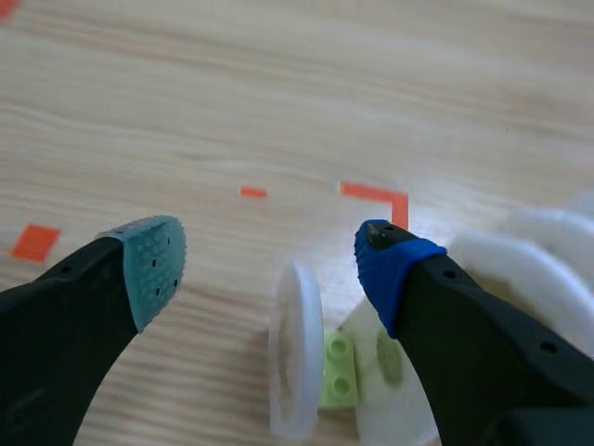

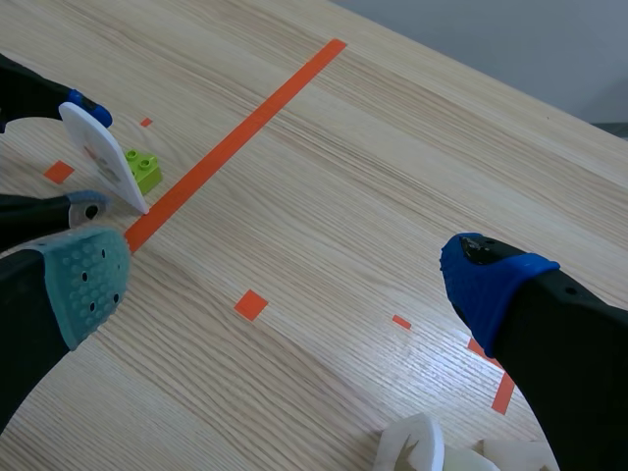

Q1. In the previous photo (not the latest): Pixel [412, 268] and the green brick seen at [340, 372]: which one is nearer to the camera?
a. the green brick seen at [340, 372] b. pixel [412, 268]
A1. b

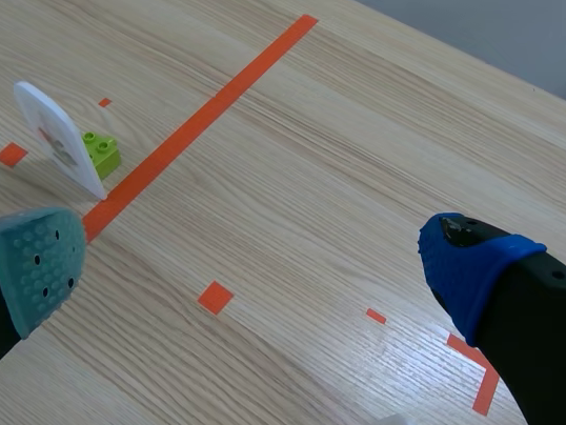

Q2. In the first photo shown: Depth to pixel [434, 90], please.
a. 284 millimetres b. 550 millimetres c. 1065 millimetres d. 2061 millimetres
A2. a

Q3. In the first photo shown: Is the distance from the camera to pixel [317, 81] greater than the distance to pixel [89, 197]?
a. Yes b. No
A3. a

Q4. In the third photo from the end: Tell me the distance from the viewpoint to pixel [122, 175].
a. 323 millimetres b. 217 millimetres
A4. b

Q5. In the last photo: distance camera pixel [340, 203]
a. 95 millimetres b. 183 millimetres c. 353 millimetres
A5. c

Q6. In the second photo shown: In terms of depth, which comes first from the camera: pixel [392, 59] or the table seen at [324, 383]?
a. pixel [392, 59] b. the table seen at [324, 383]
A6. b

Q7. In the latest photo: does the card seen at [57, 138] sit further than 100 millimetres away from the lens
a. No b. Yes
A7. b

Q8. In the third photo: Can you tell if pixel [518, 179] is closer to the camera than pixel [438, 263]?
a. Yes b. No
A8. b

